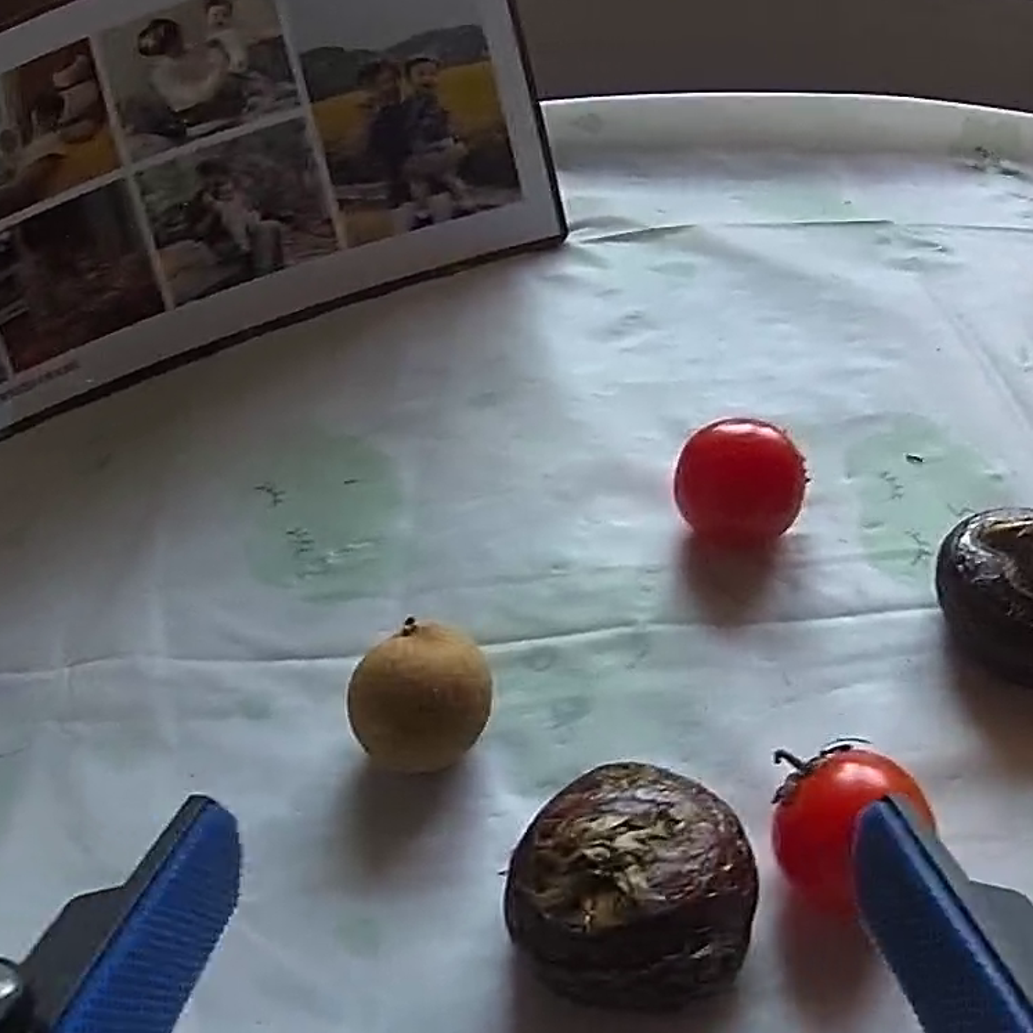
If the robot picked up the photo board @ (162,184) and set it down at the red tomato @ (831,819), would the object move farther from the camera or closer to the camera? closer
With the photo board @ (162,184) as the destination, does the tan longan-like fruit @ (419,694) travel closer to the camera or farther from the camera? farther
From the camera's point of view, does the dark rough fruit @ (628,881) need to move closer or farther to get to the photo board @ (162,184)? farther
If the robot picked up the tan longan-like fruit @ (419,694), which horizontal direction would it need to carry it to reach the red tomato @ (831,819)? right
